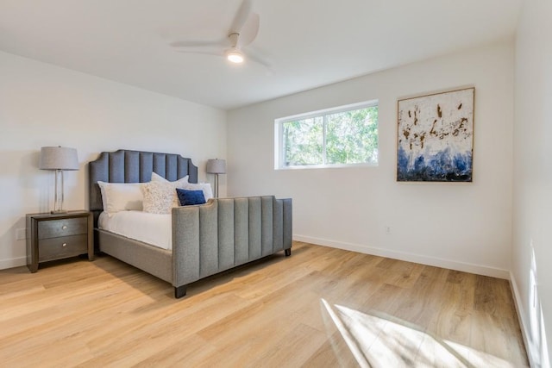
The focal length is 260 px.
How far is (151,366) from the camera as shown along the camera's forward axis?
140 centimetres

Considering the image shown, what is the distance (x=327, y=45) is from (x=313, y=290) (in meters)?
2.44

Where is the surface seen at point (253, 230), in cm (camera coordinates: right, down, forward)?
(-26, 52, 292)

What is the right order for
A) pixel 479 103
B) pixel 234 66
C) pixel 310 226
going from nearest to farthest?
pixel 479 103 < pixel 234 66 < pixel 310 226

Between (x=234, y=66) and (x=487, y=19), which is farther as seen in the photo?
(x=234, y=66)

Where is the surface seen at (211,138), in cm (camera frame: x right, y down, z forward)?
(-125, -89, 510)

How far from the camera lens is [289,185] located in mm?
4387

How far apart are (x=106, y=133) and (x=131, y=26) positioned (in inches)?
72.5

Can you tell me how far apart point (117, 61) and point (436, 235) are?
4250mm

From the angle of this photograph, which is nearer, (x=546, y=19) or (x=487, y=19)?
(x=546, y=19)

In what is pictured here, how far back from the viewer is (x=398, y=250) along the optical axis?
129 inches

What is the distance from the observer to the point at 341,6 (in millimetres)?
2107

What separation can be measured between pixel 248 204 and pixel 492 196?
252 cm

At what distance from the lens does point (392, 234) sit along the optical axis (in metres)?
3.32

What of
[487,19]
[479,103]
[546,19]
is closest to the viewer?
[546,19]

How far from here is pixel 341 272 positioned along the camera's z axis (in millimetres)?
2838

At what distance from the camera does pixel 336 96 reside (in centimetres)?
381

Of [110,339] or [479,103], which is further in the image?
[479,103]

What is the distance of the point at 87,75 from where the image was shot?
349 cm

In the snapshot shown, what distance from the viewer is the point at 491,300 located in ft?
7.13

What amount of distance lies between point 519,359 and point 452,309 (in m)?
0.55

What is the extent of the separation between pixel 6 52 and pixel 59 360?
133 inches

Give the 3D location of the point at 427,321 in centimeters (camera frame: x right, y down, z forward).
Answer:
(108, 99, 187)
